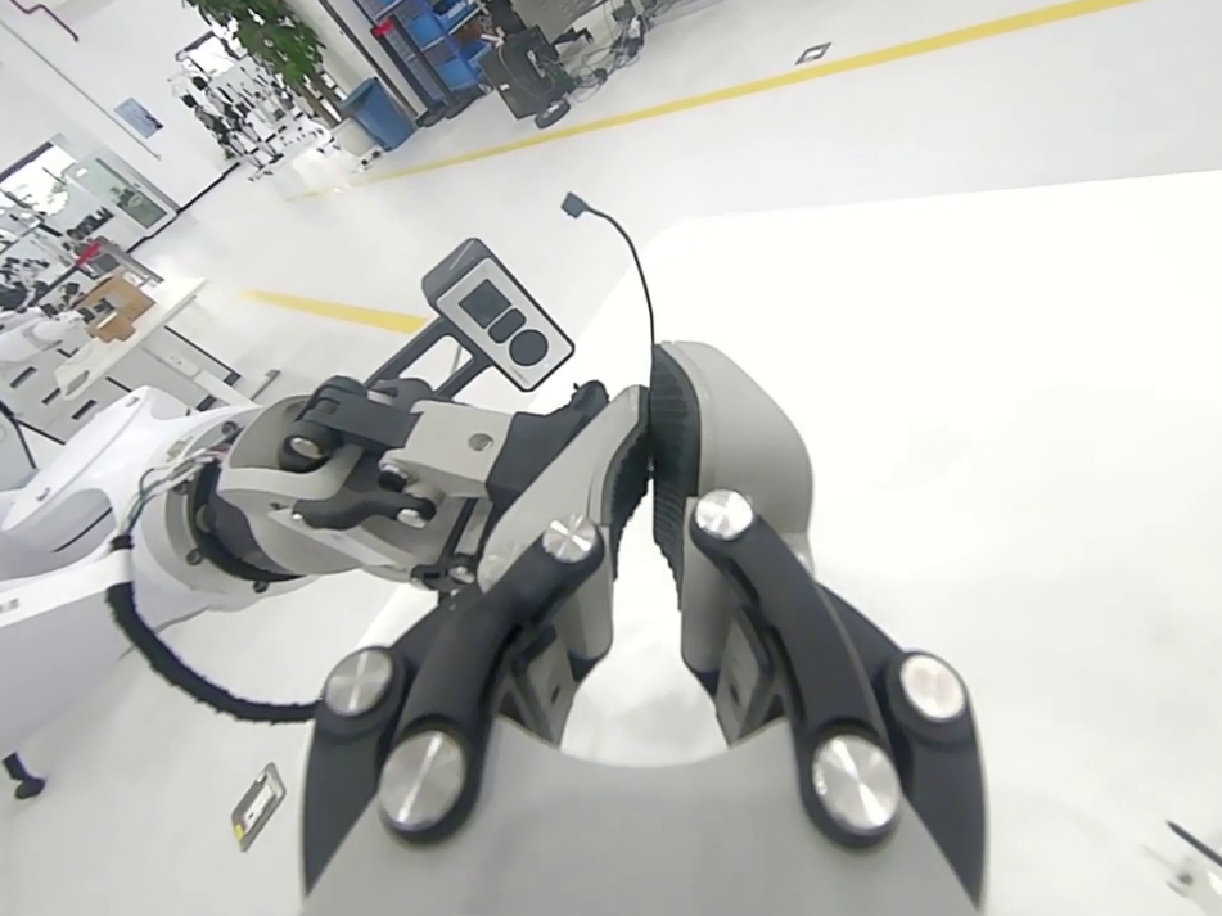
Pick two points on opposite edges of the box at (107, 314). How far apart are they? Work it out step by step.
Actual size ≈ 24.1 cm
Endpoints: (89, 333), (137, 285)
Apparent size = √((137 - 89)² + (333 - 285)²) = 68 px
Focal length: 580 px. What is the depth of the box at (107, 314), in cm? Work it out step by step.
Distance from the camera = focal length · actual size / apparent size = 580 · 24.1 / 68 = 205.6 cm
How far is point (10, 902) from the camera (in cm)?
149.3
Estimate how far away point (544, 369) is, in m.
0.269
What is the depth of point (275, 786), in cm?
136.3
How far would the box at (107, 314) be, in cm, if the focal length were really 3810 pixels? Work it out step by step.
Distance from the camera = focal length · actual size / apparent size = 3810 · 24.1 / 68 = 1350.3 cm
